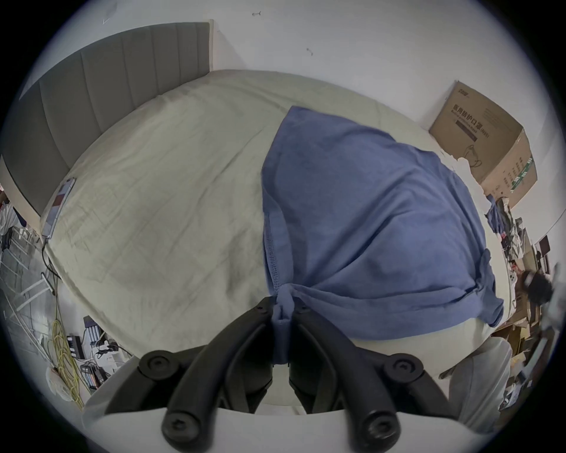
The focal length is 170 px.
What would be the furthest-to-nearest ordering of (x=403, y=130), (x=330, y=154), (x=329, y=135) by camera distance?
(x=403, y=130) → (x=329, y=135) → (x=330, y=154)

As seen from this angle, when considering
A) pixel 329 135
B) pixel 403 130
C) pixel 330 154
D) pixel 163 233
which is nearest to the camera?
pixel 163 233

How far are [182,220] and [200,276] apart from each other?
2.68 inches

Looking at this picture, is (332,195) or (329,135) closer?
(332,195)

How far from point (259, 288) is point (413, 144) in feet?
2.118

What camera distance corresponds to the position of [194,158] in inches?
8.52

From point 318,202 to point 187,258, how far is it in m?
0.164

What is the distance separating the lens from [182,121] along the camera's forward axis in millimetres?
274

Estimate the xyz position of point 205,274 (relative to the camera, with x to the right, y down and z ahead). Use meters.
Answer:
(-0.073, 0.044, 0.143)

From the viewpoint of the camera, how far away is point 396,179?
0.243 m

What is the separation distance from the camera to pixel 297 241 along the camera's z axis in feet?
0.568

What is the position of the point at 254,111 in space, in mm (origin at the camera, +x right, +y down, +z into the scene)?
(-65, -263, 317)

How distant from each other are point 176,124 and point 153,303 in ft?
1.126

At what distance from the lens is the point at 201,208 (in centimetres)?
17.6

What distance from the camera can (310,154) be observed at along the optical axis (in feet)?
0.821

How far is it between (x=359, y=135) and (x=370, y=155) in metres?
0.066

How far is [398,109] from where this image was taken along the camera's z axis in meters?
0.725

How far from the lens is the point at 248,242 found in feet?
0.543

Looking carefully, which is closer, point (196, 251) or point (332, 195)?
point (196, 251)

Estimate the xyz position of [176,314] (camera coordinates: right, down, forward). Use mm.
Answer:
(-97, 79, 119)

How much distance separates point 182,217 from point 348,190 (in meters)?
0.216

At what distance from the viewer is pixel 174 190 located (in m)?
0.183

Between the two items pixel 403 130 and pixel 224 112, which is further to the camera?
pixel 403 130
